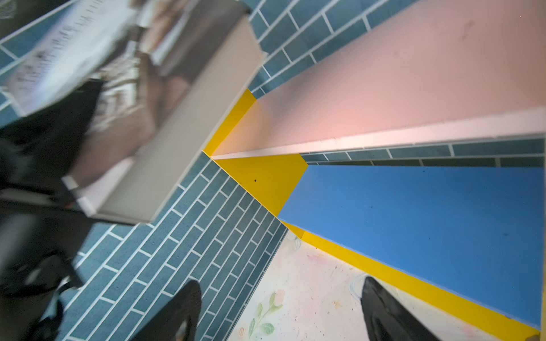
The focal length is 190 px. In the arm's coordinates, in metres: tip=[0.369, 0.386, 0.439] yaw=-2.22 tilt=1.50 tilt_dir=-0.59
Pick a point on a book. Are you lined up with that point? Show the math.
Book: pixel (173, 54)
Spot straight below the gripper: (285, 296)
Gap right in the image ≈ 0.000 m
Gap up in the image ≈ 0.096 m
Image right, in the arm's axes = (cos(yaw), sin(yaw)) = (cos(-2.22), sin(-2.22)) = (-0.605, -0.797)
Image up, in the arm's axes = (-sin(yaw), cos(yaw)) = (0.797, -0.605)
Move = gap right * image right + gap up * image up = 0.000 * (-0.605, -0.797) + 0.096 * (0.797, -0.605) = (0.077, -0.058) m
Goal = tip + move = (0.369, 0.386) + (0.077, -0.058) = (0.446, 0.328) m
Distance to move = sqrt(0.077^2 + (-0.058)^2) = 0.096 m
Lined up (within 0.02 m)? 0.096 >= 0.02, so no
